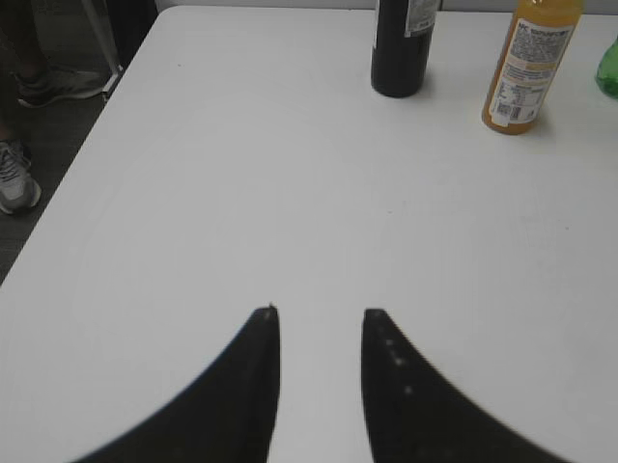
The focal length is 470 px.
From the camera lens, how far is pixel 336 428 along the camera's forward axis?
0.31m

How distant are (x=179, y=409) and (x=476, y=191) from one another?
1.306 ft

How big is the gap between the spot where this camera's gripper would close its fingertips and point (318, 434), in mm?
213

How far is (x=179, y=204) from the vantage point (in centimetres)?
43.2

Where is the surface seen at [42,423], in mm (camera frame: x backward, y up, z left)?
(-315, -137, 175)

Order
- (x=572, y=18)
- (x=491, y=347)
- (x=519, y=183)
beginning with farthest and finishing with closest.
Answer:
1. (x=519, y=183)
2. (x=572, y=18)
3. (x=491, y=347)

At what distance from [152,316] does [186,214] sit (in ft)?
0.33

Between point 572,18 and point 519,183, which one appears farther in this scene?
point 519,183

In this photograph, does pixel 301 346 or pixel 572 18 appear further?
pixel 572 18

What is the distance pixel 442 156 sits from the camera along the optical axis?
18.13 inches

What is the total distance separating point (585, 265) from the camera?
37.6 centimetres

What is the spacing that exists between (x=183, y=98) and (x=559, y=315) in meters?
0.42

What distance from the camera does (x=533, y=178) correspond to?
0.44m

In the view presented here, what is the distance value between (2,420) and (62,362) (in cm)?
4.9

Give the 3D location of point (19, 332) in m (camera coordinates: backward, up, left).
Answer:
(-0.358, -0.087, 0.216)

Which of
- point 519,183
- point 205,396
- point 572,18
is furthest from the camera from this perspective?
point 519,183

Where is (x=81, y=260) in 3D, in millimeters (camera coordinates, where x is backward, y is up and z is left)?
(-397, -37, 189)

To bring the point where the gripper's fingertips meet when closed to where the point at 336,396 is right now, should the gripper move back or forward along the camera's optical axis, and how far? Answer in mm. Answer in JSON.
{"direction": "forward", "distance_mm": 198}

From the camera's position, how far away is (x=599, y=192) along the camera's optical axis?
1.392 ft

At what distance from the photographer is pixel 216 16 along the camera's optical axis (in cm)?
64.7

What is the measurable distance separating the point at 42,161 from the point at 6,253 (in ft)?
1.06

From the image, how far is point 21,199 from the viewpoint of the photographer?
50.83 inches

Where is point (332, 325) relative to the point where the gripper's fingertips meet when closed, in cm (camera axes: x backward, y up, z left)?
(-23.0, -4.9, -1.5)

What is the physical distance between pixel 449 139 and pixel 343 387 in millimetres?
272

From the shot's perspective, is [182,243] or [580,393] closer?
[580,393]

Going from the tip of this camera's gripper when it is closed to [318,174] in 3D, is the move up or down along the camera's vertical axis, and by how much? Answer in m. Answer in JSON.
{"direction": "up", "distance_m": 0.072}

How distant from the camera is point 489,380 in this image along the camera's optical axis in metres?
0.32
